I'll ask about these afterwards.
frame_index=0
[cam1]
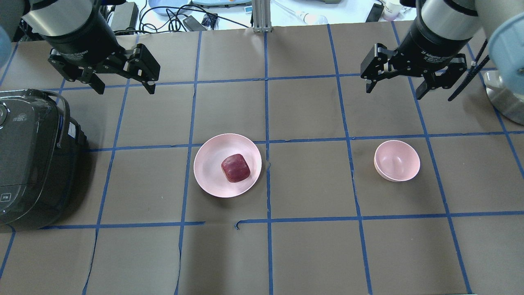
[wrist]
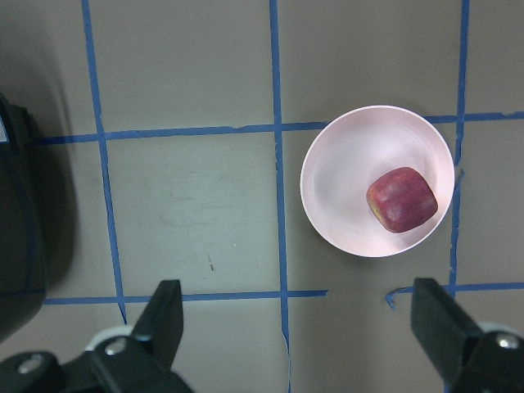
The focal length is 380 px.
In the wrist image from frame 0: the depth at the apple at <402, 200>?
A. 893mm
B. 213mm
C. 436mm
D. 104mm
C. 436mm
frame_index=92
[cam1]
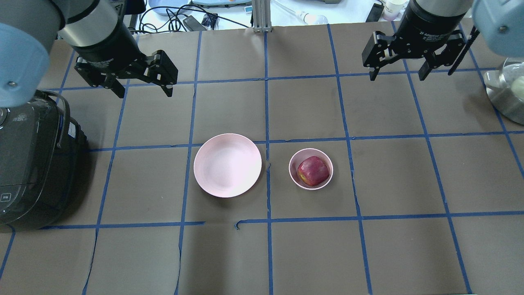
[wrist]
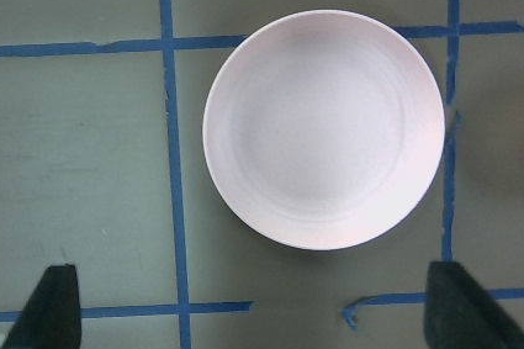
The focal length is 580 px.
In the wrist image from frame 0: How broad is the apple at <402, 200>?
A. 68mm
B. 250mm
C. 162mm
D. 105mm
A. 68mm
